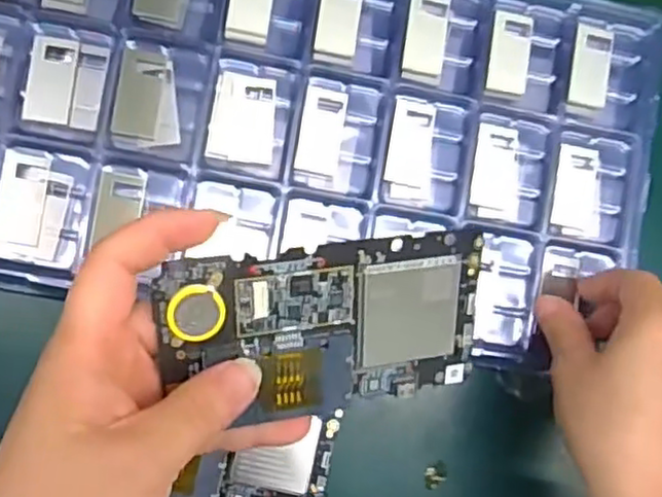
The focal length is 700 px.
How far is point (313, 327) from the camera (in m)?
0.261
